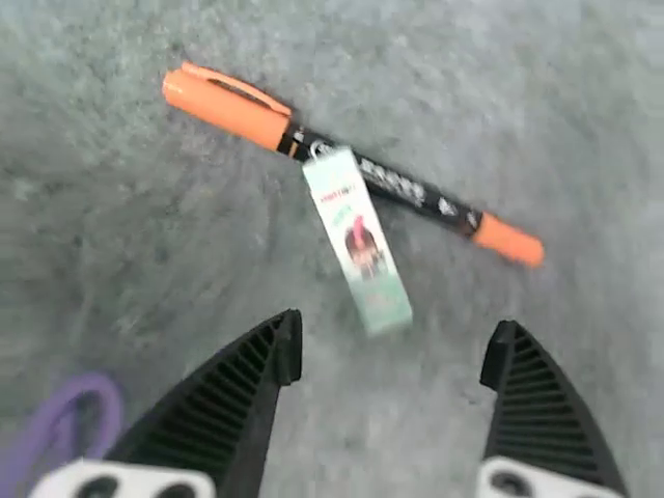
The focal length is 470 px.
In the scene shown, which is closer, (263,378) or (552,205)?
(263,378)

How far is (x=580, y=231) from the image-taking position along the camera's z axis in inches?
6.77

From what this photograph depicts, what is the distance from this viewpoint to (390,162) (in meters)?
0.163

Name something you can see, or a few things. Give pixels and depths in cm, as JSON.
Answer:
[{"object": "orange marker pen", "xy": [415, 193], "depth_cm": 15.8}]

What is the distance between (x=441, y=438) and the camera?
0.176 metres

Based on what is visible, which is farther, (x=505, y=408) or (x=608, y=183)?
(x=608, y=183)

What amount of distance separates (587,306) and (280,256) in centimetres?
11.5

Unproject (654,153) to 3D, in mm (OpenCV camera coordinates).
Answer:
(119, -33, 172)

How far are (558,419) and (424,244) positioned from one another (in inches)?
3.22

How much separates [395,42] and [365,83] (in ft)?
0.056

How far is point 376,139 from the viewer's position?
16.1 cm

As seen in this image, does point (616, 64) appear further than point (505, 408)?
Yes

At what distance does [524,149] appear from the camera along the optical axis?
0.167m

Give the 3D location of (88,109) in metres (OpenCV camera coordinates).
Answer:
(-0.075, -0.043, 0.150)

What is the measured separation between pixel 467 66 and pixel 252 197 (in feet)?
0.282

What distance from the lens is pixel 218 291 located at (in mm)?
160

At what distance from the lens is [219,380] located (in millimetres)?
104

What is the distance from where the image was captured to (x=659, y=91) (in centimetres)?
16.9
